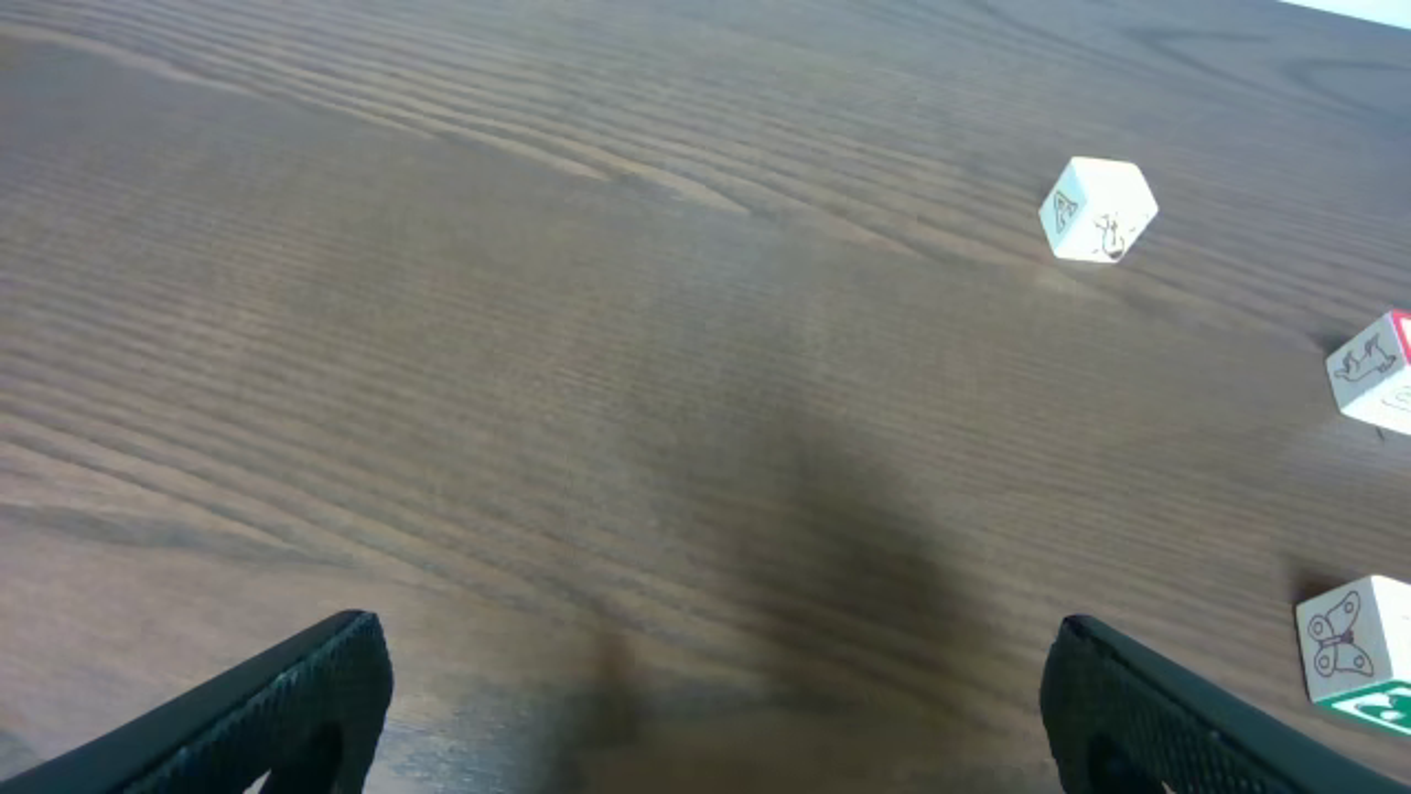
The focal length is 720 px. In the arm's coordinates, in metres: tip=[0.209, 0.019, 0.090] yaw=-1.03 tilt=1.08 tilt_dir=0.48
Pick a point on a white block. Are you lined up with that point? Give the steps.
White block: at (1099, 206)
Where the gripper would land if lowered vertically: (656, 771)
Gap right in the image ~ 0.164 m
Gap up in the image ~ 0.204 m
Image right, in the arm's axes = (cos(yaw), sin(yaw)) = (cos(-1.03), sin(-1.03)) = (0.515, -0.857)
Image up, in the arm's axes = (-sin(yaw), cos(yaw)) = (0.857, 0.515)
Move = gap right * image right + gap up * image up = 0.164 * (0.515, -0.857) + 0.204 * (0.857, 0.515) = (0.259, -0.035) m
Target = tip + move = (0.209, 0.019) + (0.259, -0.035) = (0.468, -0.016) m
Length of the move = sqrt(0.259**2 + (-0.035)**2) = 0.261 m
Lined up (within 0.02 m)? 0.261 >= 0.02, so no
